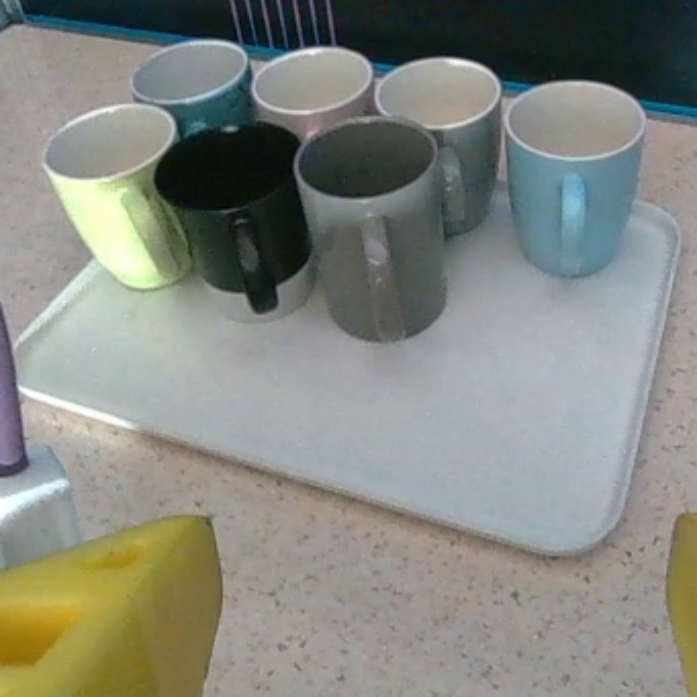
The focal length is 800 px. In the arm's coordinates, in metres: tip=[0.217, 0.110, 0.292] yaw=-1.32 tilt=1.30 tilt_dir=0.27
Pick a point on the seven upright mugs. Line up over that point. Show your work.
Seven upright mugs: pixel (370, 229)
Going straight down, the gripper lands: below the picture
Error right in the picture: about -0.046 m
Error up in the picture: about 0.274 m
Picture right, in the arm's axes = (cos(yaw), sin(yaw)) = (cos(-1.32), sin(-1.32)) = (0.248, -0.969)
Picture up, in the arm's axes = (-sin(yaw), cos(yaw)) = (0.969, 0.248)
Move = error right * picture right + error up * picture up = -0.046 * (0.248, -0.969) + 0.274 * (0.969, 0.248) = (0.254, 0.113) m
New position = tip + move = (0.217, 0.110) + (0.254, 0.113) = (0.471, 0.223) m
Distance to move = sqrt(0.254^2 + 0.113^2) = 0.278 m
Lined up already (within 0.02 m)? 0.278 >= 0.02, so no
